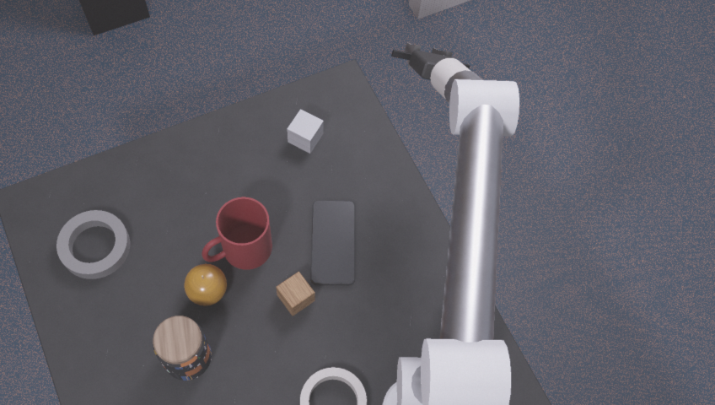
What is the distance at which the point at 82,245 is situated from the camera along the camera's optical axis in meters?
1.317

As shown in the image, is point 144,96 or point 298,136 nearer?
point 298,136

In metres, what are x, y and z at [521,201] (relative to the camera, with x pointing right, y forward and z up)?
(0.500, 2.388, 0.004)

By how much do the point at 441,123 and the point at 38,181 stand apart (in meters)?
1.413

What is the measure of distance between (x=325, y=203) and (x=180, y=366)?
38.1 cm

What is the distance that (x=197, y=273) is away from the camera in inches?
48.91

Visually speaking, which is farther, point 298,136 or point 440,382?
point 298,136

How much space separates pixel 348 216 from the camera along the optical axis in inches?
53.38

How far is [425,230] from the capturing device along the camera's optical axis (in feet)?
4.465

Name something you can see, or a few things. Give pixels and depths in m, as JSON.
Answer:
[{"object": "jar", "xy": [182, 348], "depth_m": 1.138}, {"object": "block", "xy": [295, 294], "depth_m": 1.253}, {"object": "mug", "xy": [242, 229], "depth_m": 1.340}]

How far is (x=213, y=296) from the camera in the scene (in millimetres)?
1242

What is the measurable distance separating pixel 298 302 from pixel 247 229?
17.5cm

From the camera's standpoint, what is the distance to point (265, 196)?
137.3 centimetres

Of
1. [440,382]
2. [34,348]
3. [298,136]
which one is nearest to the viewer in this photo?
[440,382]

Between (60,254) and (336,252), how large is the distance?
0.454 metres

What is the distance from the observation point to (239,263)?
129.2 centimetres

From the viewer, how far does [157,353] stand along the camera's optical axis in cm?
113.5

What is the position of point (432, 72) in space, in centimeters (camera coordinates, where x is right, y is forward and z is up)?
(10.9, 114.3, 18.9)
